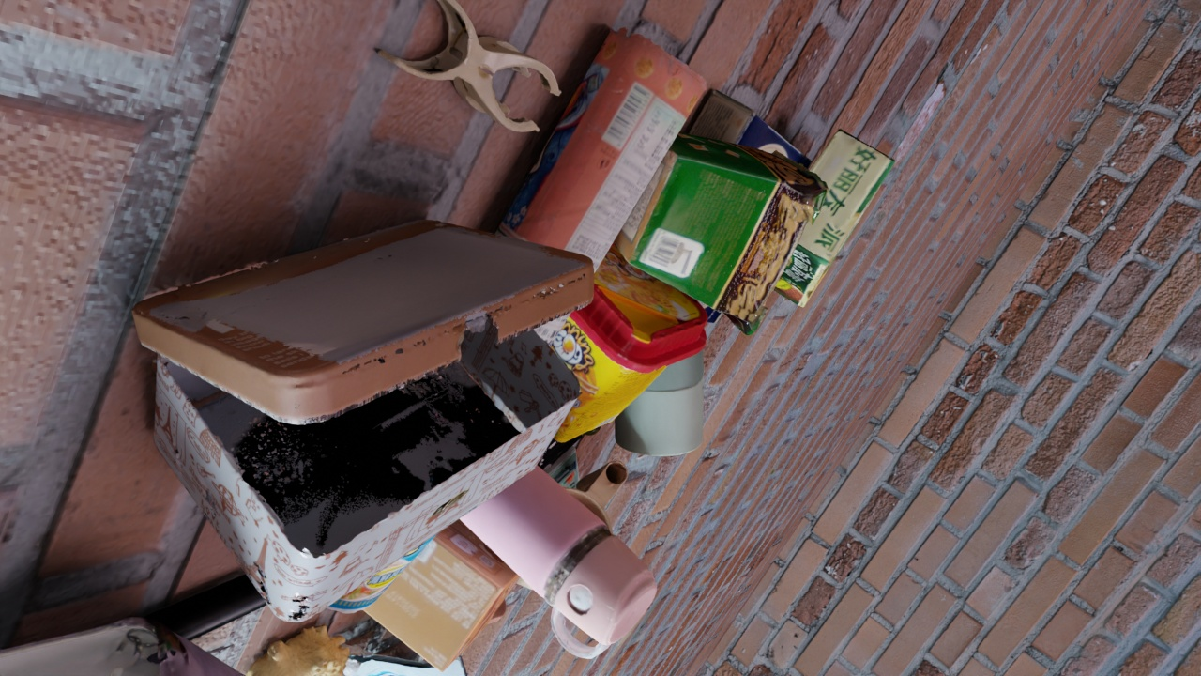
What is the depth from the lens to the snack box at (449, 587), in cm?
65.2
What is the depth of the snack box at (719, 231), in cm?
59.9
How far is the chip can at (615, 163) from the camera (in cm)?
53.8
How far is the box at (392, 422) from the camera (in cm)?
41.4
